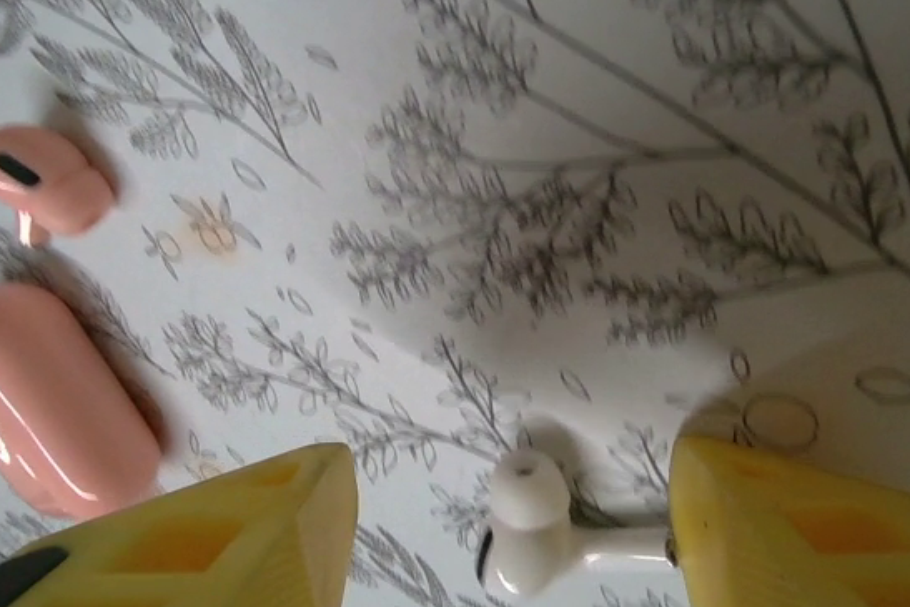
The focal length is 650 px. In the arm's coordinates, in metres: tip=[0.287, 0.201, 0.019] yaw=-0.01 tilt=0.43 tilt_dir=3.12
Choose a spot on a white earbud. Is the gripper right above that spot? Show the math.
White earbud: at (531, 542)
Going straight down, the gripper lands at: (526, 448)
Gap right in the picture ≈ 0.003 m
Gap up in the picture ≈ -0.012 m
Picture right, in the arm's axes = (cos(yaw), sin(yaw)) = (cos(-0.01), sin(-0.01)) = (1.000, -0.010)
Picture up, in the arm's axes = (-sin(yaw), cos(yaw)) = (0.010, 1.000)
Move = gap right · picture right + gap up · picture up = 0.003 · (1.000, -0.010) + (-0.012) · (0.010, 1.000) = (0.003, -0.012) m
Target = tip + move = (0.287, 0.201) + (0.003, -0.012) = (0.290, 0.189) m
Distance to move = √(0.003² + (-0.012)²) = 0.012 m
Lined up (within 0.02 m)? 0.012 < 0.02, so yes
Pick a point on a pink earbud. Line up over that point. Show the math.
Pink earbud: at (25, 165)
Going straight down, the gripper lands at: (526, 448)
Gap right in the picture ≈ -0.090 m
Gap up in the picture ≈ 0.036 m
Picture right, in the arm's axes = (cos(yaw), sin(yaw)) = (cos(-0.01), sin(-0.01)) = (1.000, -0.010)
Picture up, in the arm's axes = (-sin(yaw), cos(yaw)) = (0.010, 1.000)
Move = gap right · picture right + gap up · picture up = -0.090 · (1.000, -0.010) + 0.036 · (0.010, 1.000) = (-0.090, 0.037) m
Target = tip + move = (0.287, 0.201) + (-0.090, 0.037) = (0.197, 0.238) m
Distance to move = √((-0.090)² + 0.037²) = 0.097 m
Lined up already (within 0.02 m)? 0.097 ≥ 0.02, so no
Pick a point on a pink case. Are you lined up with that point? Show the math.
Pink case: at (59, 426)
Going straight down, the gripper lands at: (526, 448)
Gap right in the picture ≈ -0.102 m
Gap up in the picture ≈ -0.023 m (measured parallel to the ground, though from here the point appears above the landing spot)
Picture right, in the arm's axes = (cos(yaw), sin(yaw)) = (cos(-0.01), sin(-0.01)) = (1.000, -0.010)
Picture up, in the arm's axes = (-sin(yaw), cos(yaw)) = (0.010, 1.000)
Move = gap right · picture right + gap up · picture up = -0.102 · (1.000, -0.010) + (-0.023) · (0.010, 1.000) = (-0.102, -0.022) m
Target = tip + move = (0.287, 0.201) + (-0.102, -0.022) = (0.185, 0.179) m
Distance to move = √((-0.102)² + (-0.022)²) = 0.104 m
Lined up (within 0.02 m)? 0.104 ≥ 0.02, so no
